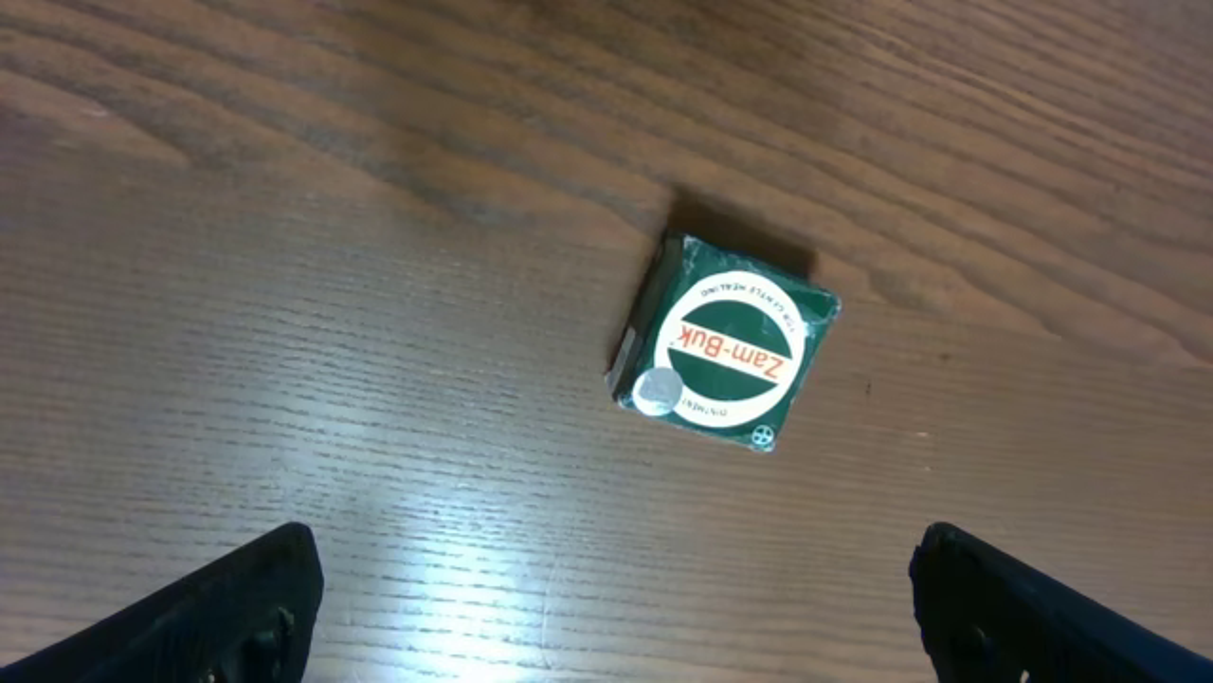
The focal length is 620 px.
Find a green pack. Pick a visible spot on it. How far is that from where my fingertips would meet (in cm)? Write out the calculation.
Where the fingertips would meet: at (605, 561), depth ≈ 9.5 cm
Green pack: at (730, 319), depth ≈ 21.0 cm
Forward = object depth - fingertip depth = 21.0 - 9.5 = 11.5 cm
Right of the fingertips ≈ 4.2 cm
Down from the fingertips ≈ -4.2 cm
Straight-line distance = sqrt(forward^2 + right^2 + down^2) = sqrt(11.5^2 + 4.2^2 + (-4.2)^2) = 12.9 cm
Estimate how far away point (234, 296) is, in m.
0.196
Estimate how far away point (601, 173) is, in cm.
21.4
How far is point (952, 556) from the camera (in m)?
0.084
